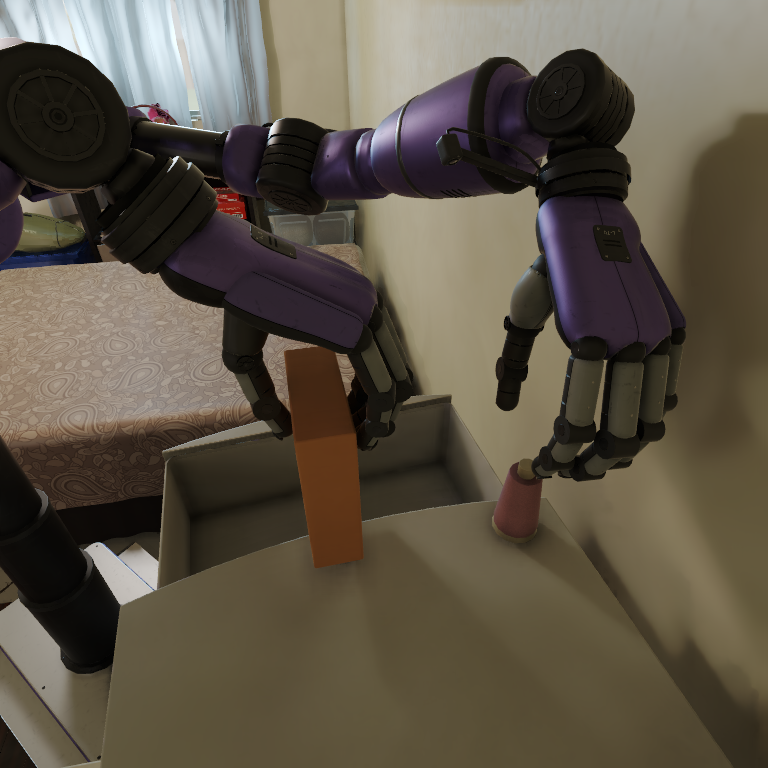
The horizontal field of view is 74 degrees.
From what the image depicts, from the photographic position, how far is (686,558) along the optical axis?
24.44 inches

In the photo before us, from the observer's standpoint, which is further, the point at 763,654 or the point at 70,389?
the point at 70,389

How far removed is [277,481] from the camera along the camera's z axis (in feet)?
3.054

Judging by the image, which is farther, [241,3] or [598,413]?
[241,3]

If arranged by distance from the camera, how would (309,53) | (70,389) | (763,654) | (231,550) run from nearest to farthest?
(763,654) → (231,550) → (70,389) → (309,53)

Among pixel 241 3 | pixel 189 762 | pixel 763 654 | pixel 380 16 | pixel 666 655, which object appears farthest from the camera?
pixel 241 3

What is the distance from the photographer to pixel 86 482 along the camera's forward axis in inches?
74.37

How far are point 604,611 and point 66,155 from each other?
65.7cm

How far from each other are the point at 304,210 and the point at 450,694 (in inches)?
28.12

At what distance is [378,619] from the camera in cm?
57.6

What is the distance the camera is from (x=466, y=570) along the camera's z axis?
0.624 metres

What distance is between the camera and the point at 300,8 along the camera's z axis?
3327mm

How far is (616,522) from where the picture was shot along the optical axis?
76.7 cm

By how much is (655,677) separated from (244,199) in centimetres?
367.1

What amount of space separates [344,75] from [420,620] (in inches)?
153.51

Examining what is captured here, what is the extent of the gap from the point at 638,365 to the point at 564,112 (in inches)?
10.00

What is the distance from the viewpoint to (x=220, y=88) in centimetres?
343.9

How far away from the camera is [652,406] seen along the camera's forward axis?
0.467 metres

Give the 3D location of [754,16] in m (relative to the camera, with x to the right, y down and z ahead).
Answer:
(0.330, -0.328, 0.454)

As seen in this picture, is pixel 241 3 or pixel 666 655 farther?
pixel 241 3

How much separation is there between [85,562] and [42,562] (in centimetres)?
15.4

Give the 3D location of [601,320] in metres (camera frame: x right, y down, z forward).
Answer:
(0.188, -0.055, 0.439)

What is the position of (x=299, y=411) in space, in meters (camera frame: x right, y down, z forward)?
(-0.083, 0.027, 0.500)
